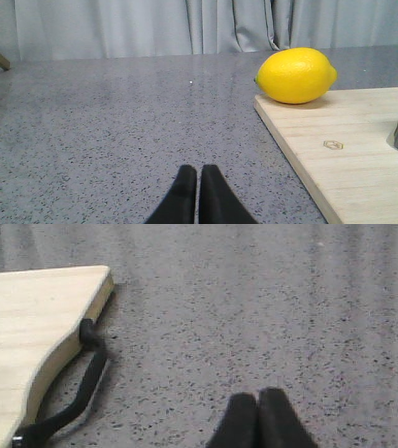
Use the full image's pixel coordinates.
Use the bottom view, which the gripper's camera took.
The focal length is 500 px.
Measured from the fingertips, the black strap handle at (89, 386) is 0.166 m away.
